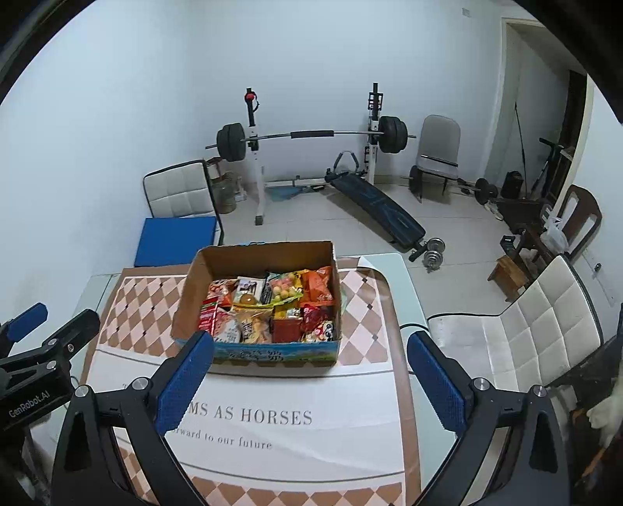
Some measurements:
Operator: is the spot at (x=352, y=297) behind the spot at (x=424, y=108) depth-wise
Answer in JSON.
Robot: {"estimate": false}
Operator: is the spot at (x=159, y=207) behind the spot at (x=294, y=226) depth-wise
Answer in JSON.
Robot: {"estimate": false}
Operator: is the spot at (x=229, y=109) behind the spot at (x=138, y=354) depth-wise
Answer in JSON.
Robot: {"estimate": true}
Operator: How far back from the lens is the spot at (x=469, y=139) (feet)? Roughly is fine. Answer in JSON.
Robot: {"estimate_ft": 6}
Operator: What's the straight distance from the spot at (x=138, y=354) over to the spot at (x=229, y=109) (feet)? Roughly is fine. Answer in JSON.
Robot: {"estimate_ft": 7}
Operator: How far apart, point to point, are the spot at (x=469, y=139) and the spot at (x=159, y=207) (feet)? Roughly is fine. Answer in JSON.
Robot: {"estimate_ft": 10}
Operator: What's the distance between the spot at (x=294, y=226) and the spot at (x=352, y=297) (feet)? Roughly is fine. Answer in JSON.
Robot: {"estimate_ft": 5}
